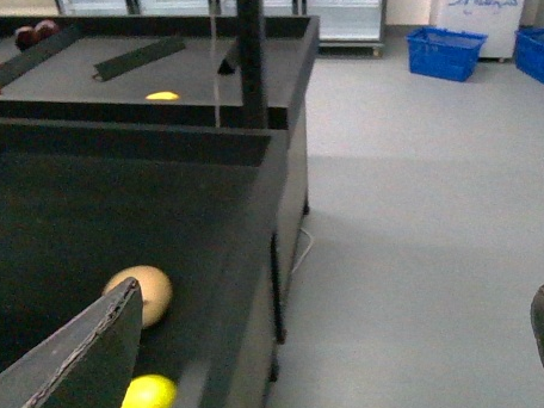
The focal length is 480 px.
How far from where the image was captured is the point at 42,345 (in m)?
0.079

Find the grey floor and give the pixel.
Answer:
[452,259]

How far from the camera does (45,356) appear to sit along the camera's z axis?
0.076 m

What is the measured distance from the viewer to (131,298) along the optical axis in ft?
0.309

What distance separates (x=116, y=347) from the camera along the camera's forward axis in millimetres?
87

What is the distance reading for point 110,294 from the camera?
92mm

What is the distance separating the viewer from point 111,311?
0.284ft

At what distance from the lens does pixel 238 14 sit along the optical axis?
0.834 meters

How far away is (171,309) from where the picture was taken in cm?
62.4
